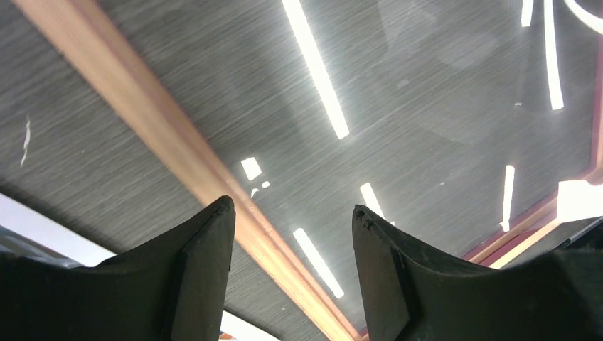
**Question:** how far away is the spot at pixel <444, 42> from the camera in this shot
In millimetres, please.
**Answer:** 201 mm.

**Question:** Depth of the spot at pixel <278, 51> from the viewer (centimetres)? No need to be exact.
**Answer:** 17 cm.

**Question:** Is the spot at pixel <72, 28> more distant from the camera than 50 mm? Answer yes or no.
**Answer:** Yes.

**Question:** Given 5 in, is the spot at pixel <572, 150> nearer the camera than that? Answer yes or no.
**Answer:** No.

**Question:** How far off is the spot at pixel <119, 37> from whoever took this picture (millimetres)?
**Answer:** 142 mm.

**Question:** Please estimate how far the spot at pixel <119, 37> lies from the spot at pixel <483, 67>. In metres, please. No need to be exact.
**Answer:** 0.23 m.

